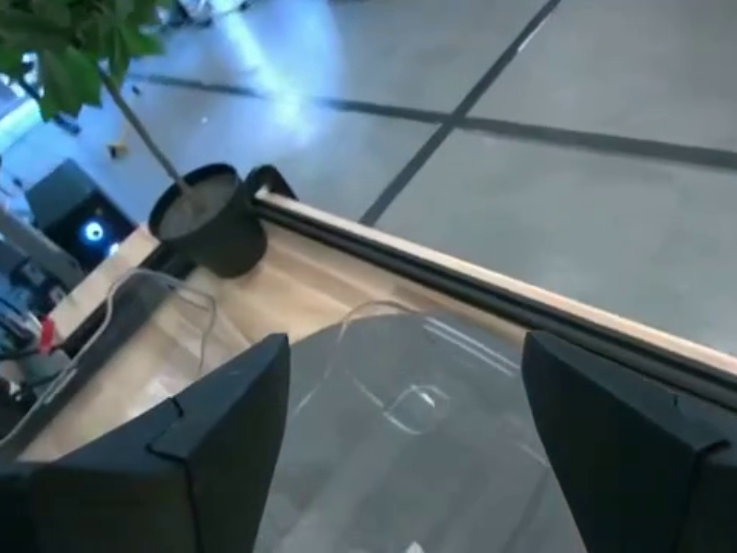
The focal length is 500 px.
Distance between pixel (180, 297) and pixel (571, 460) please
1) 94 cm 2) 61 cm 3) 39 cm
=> 2) 61 cm
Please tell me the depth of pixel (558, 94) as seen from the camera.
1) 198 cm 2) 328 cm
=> 1) 198 cm
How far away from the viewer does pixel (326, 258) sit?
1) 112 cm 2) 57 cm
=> 2) 57 cm
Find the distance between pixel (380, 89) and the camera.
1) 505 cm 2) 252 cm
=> 2) 252 cm
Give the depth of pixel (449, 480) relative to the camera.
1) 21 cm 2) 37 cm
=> 2) 37 cm
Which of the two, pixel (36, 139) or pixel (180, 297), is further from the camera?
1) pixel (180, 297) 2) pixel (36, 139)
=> 2) pixel (36, 139)
